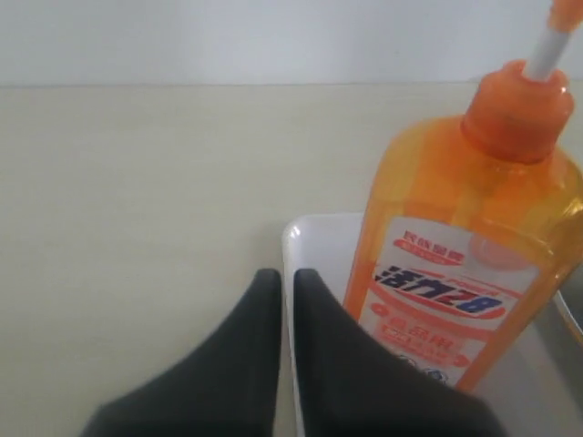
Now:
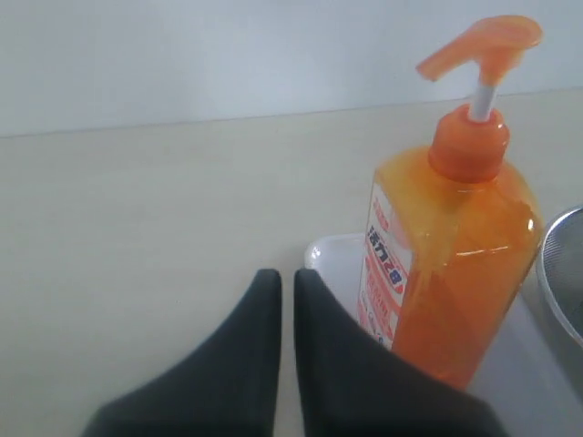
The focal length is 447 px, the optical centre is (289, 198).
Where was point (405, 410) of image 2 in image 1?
on the gripper
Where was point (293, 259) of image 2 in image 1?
[270, 237]
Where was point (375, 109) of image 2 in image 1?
[378, 85]
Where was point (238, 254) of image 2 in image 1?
[210, 228]
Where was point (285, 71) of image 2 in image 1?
[282, 34]
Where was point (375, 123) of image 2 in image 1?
[376, 100]
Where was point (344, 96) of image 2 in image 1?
[345, 67]
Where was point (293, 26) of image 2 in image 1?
out of view
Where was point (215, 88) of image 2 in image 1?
[204, 47]
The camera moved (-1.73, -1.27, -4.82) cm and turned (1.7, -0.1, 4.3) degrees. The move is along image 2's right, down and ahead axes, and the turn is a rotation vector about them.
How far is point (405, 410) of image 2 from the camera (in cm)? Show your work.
Same point in image 1: it moves with the camera, so can't triangulate
Depth ~ 5.6 cm
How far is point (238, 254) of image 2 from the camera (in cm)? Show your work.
Same point in image 1: (210, 228)
Lens distortion: small
With the camera's turn undone = (210, 228) rotated by (-1.7, 0.1, -4.3) degrees = (214, 247)
Parallax in x = 214 - 238 = -24 px
Pixels from centre = 214 - 289 = -75 px
Depth = (focal length * move right - pixels from centre * move ahead) / parallax = (447 * (-1.73) - (-75) * (-4.82)) / (-24) = (-773.31 - 361.5) / (-24) = -1134.81 / (-24) = 47.3 cm
